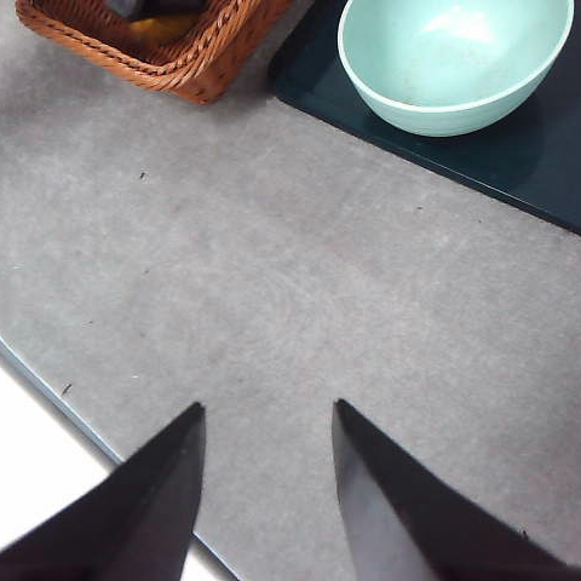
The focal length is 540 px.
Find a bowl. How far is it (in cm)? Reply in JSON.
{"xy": [443, 67], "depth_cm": 34.8}
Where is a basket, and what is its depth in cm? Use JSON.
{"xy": [196, 67], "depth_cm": 33.2}
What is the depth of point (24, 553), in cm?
6.9
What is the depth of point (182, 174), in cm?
38.6
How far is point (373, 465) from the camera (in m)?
0.091
